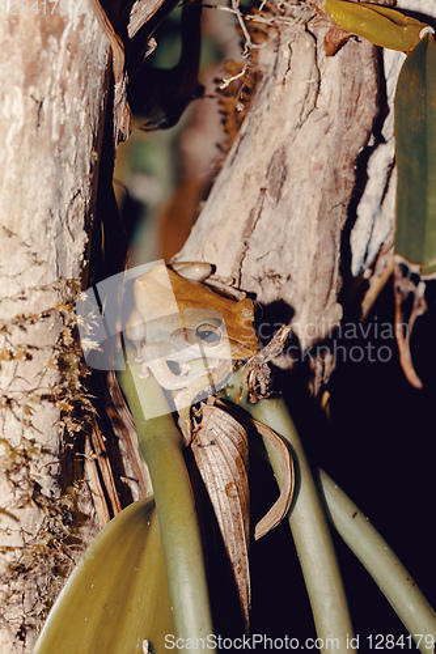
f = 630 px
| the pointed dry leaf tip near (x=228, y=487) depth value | 17.2 cm |
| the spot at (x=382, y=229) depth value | 22.1 cm |
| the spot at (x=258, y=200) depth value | 21.0 cm |
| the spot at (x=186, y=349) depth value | 18.7 cm |
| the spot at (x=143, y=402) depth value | 17.8 cm |
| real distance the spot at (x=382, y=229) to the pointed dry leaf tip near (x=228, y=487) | 10.8 cm |
